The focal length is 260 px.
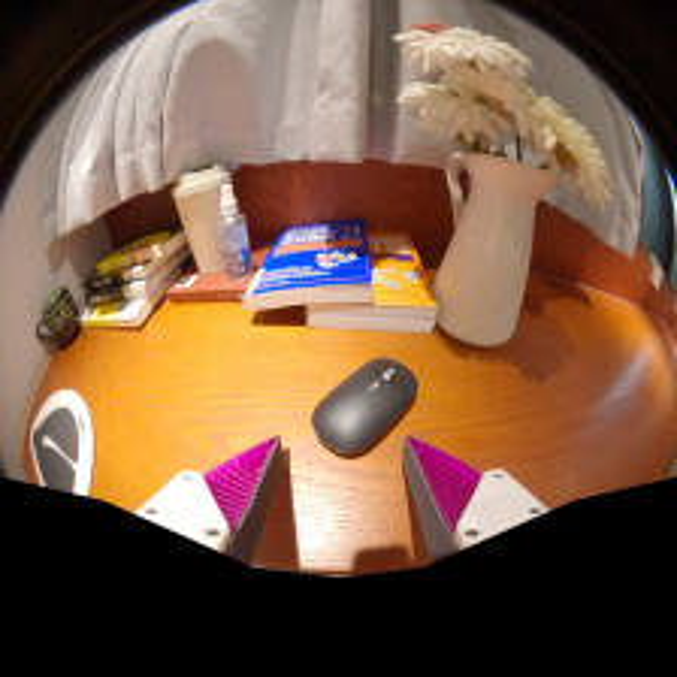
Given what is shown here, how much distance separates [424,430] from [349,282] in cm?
16.6

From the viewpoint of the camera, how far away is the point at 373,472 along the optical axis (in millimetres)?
190

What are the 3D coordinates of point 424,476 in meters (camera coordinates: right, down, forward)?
(0.040, 0.065, 0.107)

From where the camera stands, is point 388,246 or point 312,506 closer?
point 312,506

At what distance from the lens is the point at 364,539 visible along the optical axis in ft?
0.491

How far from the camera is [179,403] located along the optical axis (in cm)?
23.2

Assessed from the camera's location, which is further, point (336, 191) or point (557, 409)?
point (336, 191)

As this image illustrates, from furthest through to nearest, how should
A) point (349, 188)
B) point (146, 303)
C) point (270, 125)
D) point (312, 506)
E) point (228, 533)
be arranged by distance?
point (349, 188) → point (146, 303) → point (270, 125) → point (312, 506) → point (228, 533)

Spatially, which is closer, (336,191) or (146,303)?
(146,303)

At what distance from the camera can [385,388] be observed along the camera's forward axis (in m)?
0.214

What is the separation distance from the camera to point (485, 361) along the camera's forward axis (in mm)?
273

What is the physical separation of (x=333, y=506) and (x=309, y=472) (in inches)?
1.35

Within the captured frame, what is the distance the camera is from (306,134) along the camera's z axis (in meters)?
0.301

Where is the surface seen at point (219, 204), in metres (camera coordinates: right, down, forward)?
(-0.165, -0.183, 0.302)

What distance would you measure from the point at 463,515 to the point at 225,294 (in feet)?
1.193

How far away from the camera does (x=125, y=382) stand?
245 mm

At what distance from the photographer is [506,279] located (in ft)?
0.773

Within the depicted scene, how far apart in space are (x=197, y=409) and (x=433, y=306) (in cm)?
27.3

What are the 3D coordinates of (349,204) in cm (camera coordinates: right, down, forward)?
(1.7, -22.4, 40.5)

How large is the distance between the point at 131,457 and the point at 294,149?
454 mm

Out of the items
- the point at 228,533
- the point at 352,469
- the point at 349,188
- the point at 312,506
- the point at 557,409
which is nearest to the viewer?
the point at 228,533

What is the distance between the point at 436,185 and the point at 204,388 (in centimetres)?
44.7

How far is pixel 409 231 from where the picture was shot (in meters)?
0.432
